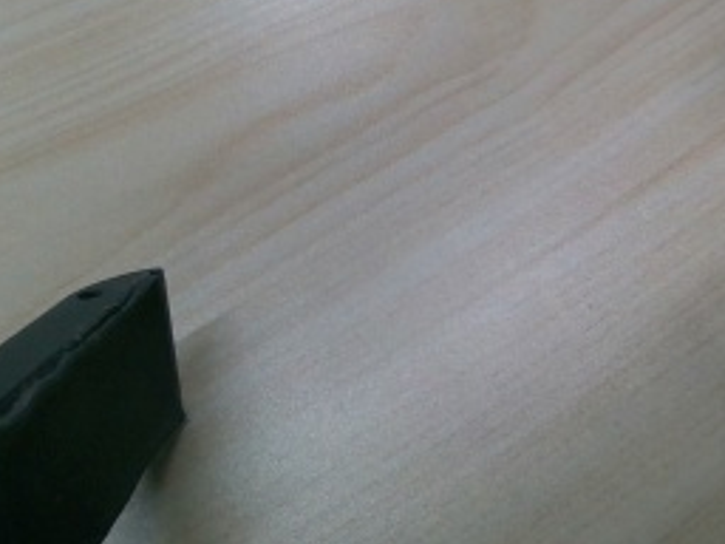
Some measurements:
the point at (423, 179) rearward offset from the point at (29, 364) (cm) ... 5.0
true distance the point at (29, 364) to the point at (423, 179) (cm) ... 7.2
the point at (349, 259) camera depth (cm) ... 10.7
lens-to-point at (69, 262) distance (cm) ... 11.0
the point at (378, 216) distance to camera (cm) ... 11.1
